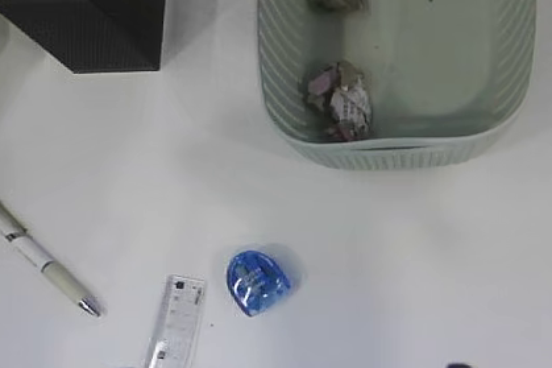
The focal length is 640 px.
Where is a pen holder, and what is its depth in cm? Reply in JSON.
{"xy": [94, 11], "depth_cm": 40.5}
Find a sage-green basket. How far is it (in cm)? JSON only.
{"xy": [441, 37], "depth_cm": 44.5}
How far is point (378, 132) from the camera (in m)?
0.443
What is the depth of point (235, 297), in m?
0.430
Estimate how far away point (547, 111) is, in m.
0.424
